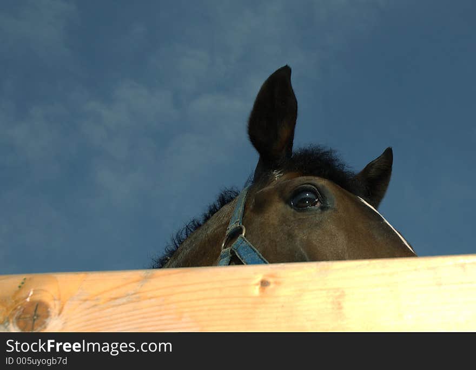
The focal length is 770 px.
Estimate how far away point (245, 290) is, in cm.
83.4
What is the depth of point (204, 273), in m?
0.848
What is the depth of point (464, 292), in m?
0.807
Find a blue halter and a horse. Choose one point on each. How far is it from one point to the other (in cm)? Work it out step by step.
Blue halter: at (241, 240), depth ≈ 128.7 cm
Horse: at (291, 201), depth ≈ 132.1 cm
Gap across the image ≈ 10.8 cm
Depth gap = 132.1 − 128.7 = 3.4 cm
Straight-line distance = √(gap across the image² + depth gap²) = √(10.8² + 3.4²) = 11.3 cm
